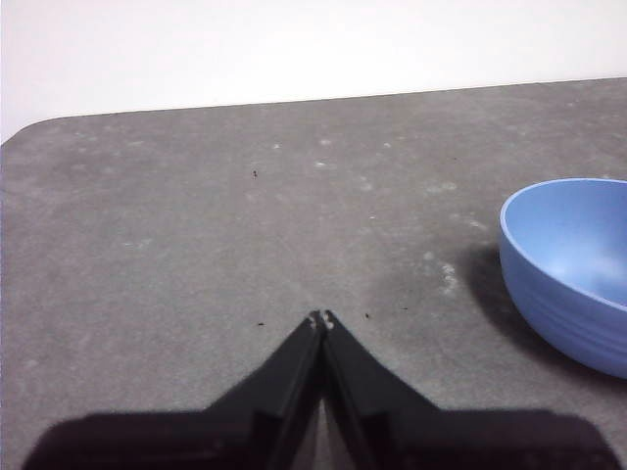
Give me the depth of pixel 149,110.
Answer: 75.1cm.
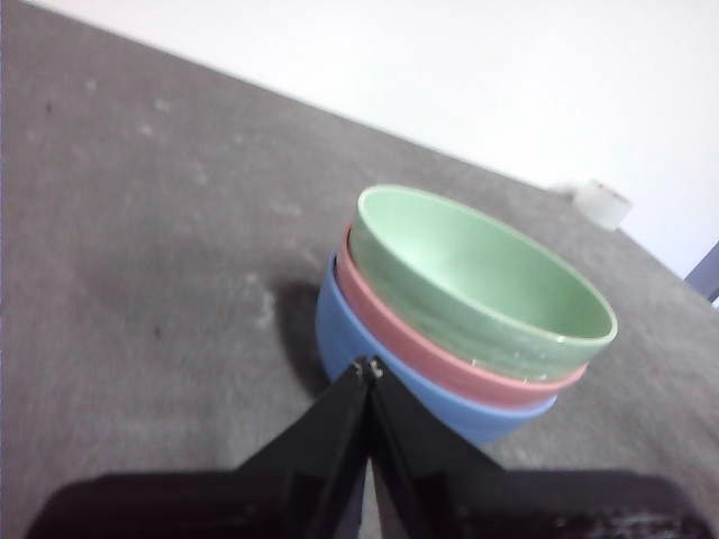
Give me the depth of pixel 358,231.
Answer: 25.2cm.
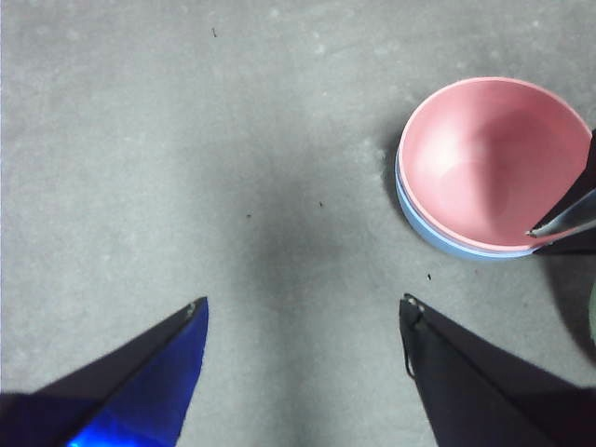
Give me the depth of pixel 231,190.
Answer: 44.2cm.
